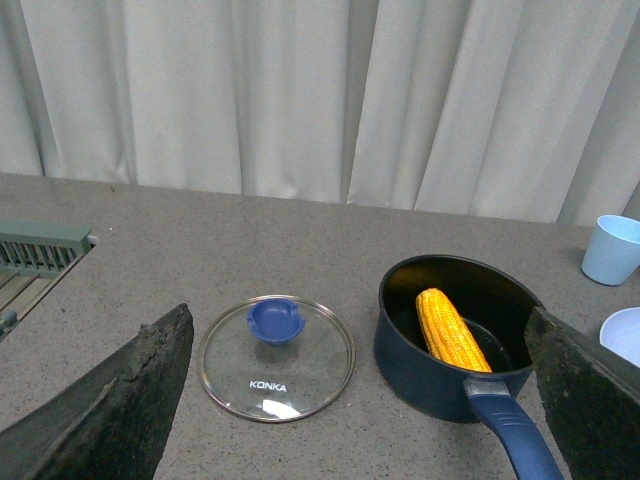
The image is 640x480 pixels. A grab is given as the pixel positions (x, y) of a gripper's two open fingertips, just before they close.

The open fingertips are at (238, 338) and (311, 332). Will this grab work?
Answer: Yes

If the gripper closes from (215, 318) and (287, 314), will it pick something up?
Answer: No

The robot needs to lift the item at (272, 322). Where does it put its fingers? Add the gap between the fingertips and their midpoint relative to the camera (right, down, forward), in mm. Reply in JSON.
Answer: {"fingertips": [[237, 341], [313, 339]], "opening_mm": 80, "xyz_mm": [-46, 99, 423]}

